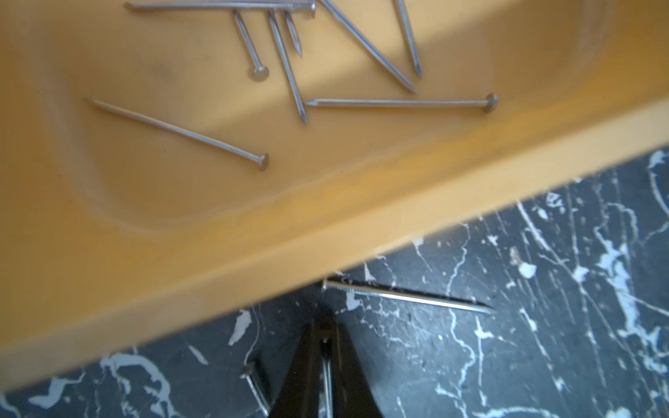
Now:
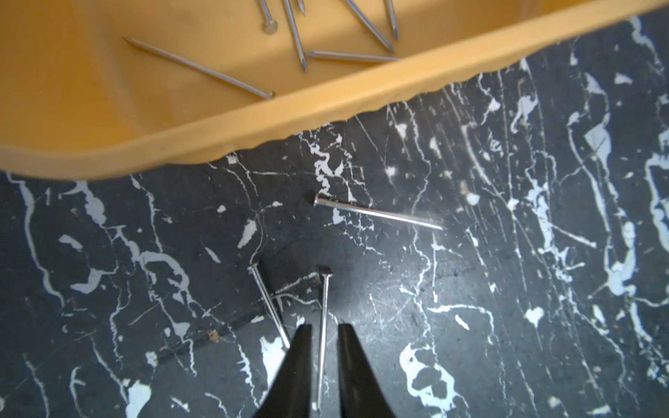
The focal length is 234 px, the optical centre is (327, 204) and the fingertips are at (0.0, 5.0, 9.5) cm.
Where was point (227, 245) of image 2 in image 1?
[216, 342]
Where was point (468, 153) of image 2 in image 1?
[518, 211]
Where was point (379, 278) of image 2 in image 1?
[409, 377]
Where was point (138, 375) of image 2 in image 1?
out of view
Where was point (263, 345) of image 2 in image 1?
out of view
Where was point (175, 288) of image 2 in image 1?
[154, 398]
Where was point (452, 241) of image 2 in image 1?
[502, 326]
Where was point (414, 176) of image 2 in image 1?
[449, 245]
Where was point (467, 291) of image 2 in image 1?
[525, 390]
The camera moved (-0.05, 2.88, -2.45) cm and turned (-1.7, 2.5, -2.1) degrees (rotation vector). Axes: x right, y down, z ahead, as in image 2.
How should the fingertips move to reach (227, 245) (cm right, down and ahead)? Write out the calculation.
In image 1: (216, 342)
Lens distortion: small
With the camera's turn undone = (216, 342) rotated by (1.7, -2.5, 2.1) degrees = (200, 331)
Shift in y = 331 − 245 = 86 px
Pixels from centre = 331 − 204 = 127 px
Depth = (focal length × move down − pixels from centre × move ahead) / shift = (234 × 2.88 − 127 × (-2.45)) / 86 = (673.92 − (-311.15)) / 86 = 985.07 / 86 = 11.5 cm
Right of the camera = (x − centre x) × depth / focal length = (227 − 327) × 11.5 / 234 = -4.9 cm
Down from the camera = (y − centre y) × depth / focal length = (245 − 204) × 11.5 / 234 = 2.0 cm
Offset = (right, down, depth) − fingertips = (-4.9, 2.0, 11.5) − (0.0, 5.0, 9.5) = (-4.9, -3.0, 2.0) cm
Between the fingers? no
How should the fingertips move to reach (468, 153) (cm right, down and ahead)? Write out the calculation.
In image 1: (518, 211)
Lens distortion: small
With the camera's turn undone = (518, 211) rotated by (1.7, -2.5, 2.1) degrees = (501, 211)
Shift in y = 211 − 153 = 58 px
Pixels from centre = 211 − 204 = 7 px
Depth = (focal length × move down − pixels from centre × move ahead) / shift = (234 × 2.88 − 7 × (-2.45)) / 58 = (673.92 − (-17.15)) / 58 = 691.07 / 58 = 11.9 cm
Right of the camera ≈ 7.2 cm
Down from the camera ≈ -2.4 cm
Offset = (right, down, depth) − fingertips = (7.2, -2.4, 11.9) − (0.0, 5.0, 9.5) = (7.2, -7.4, 2.4) cm
Between the fingers? no
